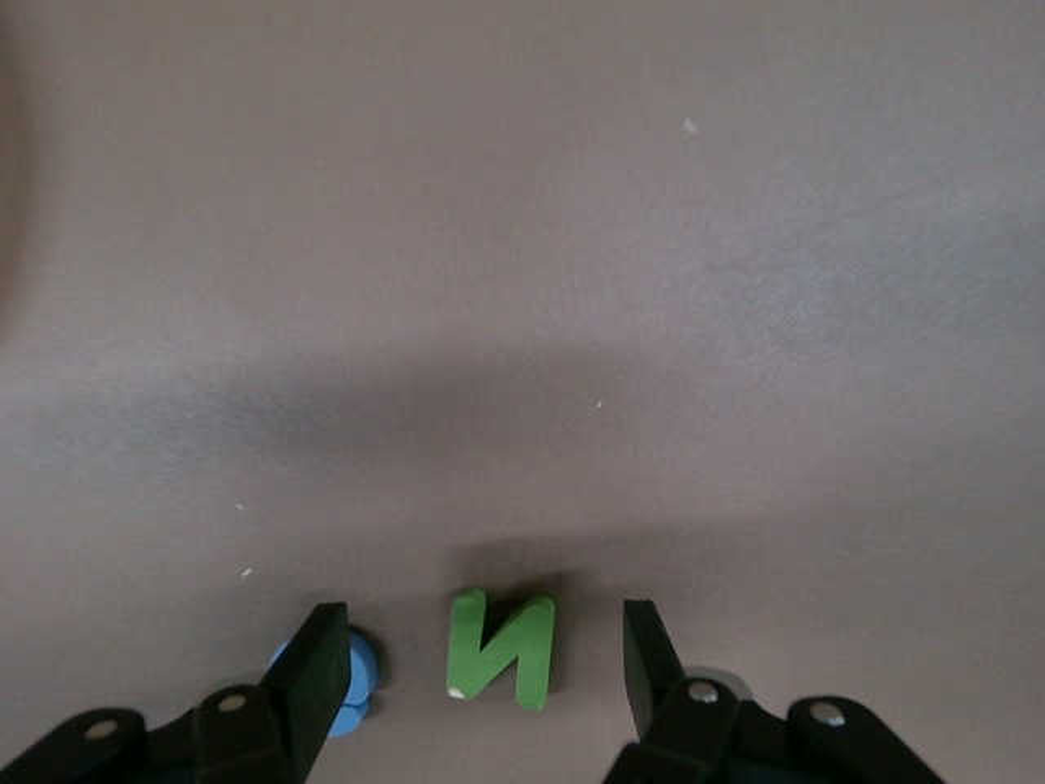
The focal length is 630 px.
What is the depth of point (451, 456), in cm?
18.7
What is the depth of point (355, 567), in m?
0.192
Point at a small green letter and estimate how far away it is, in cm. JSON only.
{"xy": [524, 637], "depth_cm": 18.0}
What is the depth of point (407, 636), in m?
0.192
